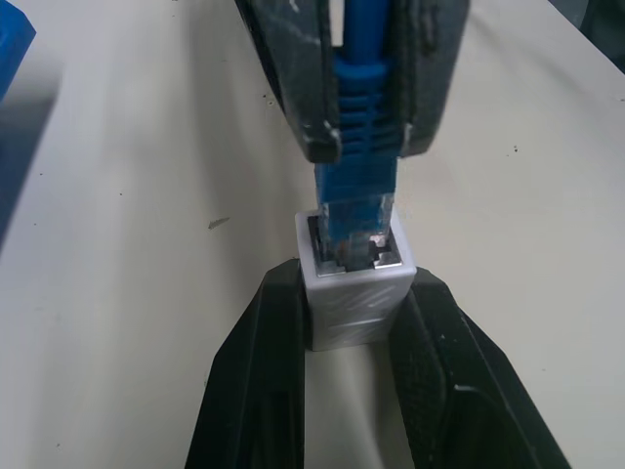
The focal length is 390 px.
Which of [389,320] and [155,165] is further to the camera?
[155,165]

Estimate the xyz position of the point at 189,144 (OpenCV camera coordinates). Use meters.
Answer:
(-0.044, -0.033, 0.139)

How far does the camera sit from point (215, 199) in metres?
0.122

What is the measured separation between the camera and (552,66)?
165 millimetres

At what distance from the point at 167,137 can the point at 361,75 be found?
109mm

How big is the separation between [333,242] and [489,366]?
0.033 metres

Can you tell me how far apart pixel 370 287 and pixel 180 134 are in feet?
0.339

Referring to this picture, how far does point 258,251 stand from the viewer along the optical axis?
4.34 inches

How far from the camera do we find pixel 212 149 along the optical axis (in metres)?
0.136

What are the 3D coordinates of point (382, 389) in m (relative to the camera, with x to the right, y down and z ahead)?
(0.016, 0.035, 0.087)

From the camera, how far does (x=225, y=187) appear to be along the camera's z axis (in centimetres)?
12.6

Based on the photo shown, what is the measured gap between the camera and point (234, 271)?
4.19 inches

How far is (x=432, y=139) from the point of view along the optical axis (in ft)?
0.183

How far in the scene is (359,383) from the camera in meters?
0.088

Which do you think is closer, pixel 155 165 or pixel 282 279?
pixel 282 279

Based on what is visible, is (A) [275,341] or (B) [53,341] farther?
(B) [53,341]

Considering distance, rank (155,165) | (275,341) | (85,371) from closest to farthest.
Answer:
(275,341)
(85,371)
(155,165)

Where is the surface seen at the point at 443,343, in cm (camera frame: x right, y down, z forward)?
(2.2, 1.8, 6.5)

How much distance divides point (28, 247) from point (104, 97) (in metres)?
0.074

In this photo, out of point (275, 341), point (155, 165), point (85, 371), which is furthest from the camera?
point (155, 165)

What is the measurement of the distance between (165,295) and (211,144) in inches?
2.38

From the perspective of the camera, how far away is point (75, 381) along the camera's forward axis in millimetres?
91

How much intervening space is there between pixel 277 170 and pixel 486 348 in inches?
3.41
